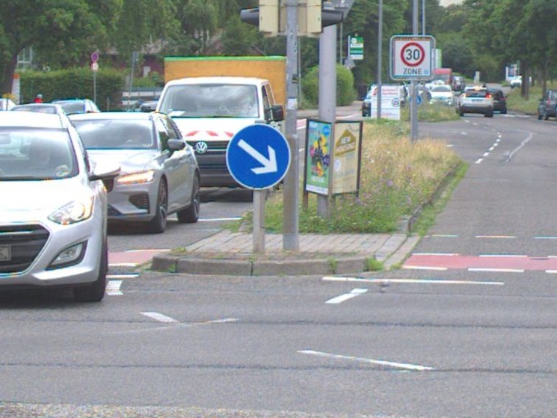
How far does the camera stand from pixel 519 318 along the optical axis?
712 inches

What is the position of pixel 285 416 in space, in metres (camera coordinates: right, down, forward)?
(0.03, 0.94, 11.75)

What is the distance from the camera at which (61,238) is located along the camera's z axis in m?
19.5

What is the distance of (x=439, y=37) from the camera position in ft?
182

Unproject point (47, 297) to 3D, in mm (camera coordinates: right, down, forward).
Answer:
(-1772, 675, 19745)

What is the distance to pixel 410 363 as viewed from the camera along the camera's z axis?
14.7 metres

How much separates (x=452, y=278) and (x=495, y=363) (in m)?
7.02

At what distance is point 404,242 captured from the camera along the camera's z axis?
27.0 metres

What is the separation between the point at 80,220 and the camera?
771 inches

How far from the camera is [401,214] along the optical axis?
101 ft

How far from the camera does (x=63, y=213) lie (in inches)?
769

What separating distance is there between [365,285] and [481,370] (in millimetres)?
7001

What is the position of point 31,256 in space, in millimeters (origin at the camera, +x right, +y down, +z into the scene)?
(-1878, 352, 19520)

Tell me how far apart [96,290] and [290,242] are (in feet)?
21.1

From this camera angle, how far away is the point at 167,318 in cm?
1791
